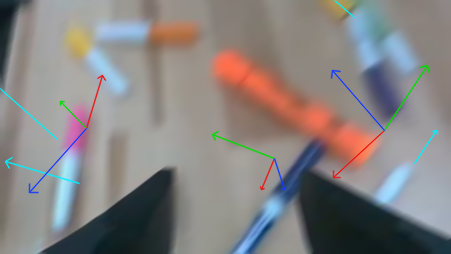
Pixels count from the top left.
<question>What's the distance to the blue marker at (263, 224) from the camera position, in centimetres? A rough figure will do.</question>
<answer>about 21 centimeters</answer>
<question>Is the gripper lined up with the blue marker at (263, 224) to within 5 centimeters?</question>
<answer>no</answer>
